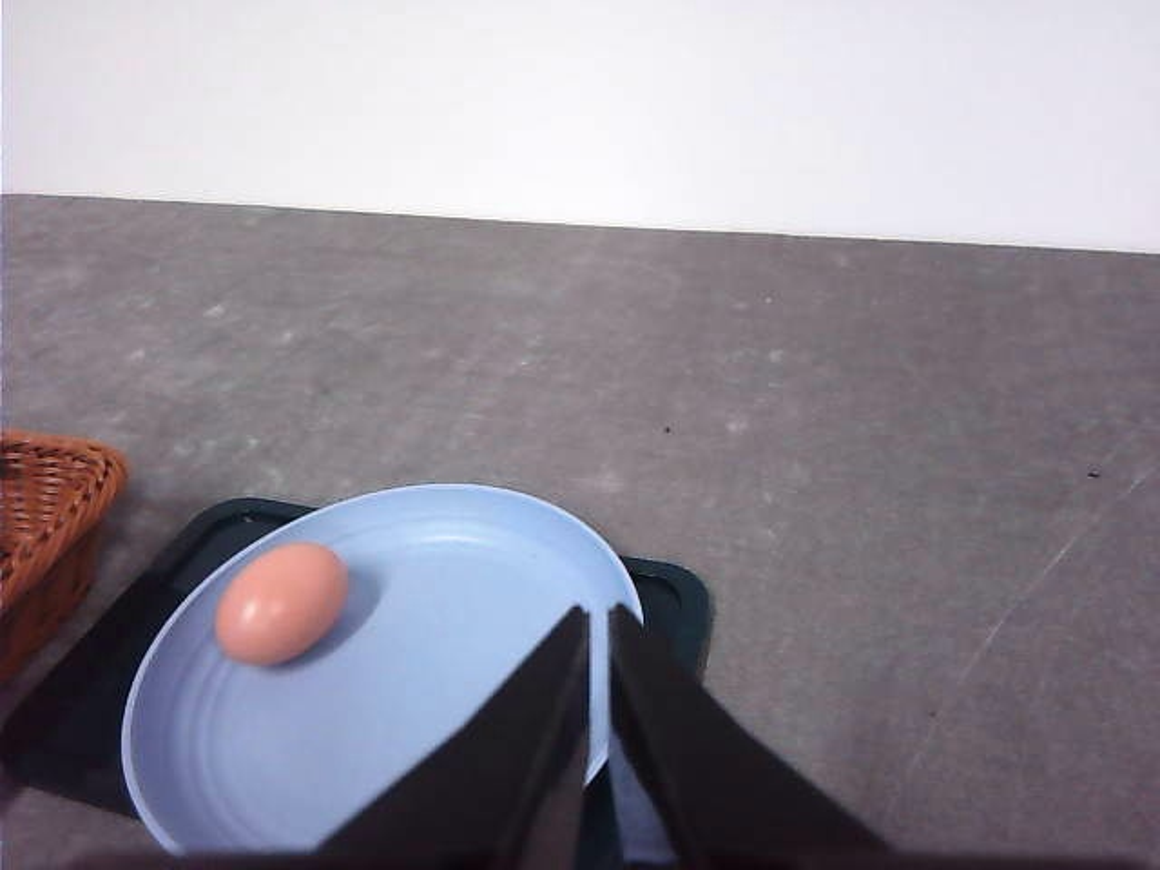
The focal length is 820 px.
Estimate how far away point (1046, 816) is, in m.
0.292
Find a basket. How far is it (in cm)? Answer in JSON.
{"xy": [62, 481], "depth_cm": 39.6}
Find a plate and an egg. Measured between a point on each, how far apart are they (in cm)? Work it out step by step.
Plate: at (247, 760), depth: about 31.5 cm
Egg: at (283, 599), depth: about 33.9 cm
Offset in the image plane: about 5.7 cm
Depth offset = 33.9 - 31.5 = 2.4 cm
Total distance = sqrt(offset in the image plane^2 + depth offset^2) = sqrt(5.7^2 + 2.4^2) = 6.2 cm
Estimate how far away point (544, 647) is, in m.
0.107
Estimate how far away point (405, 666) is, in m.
0.349
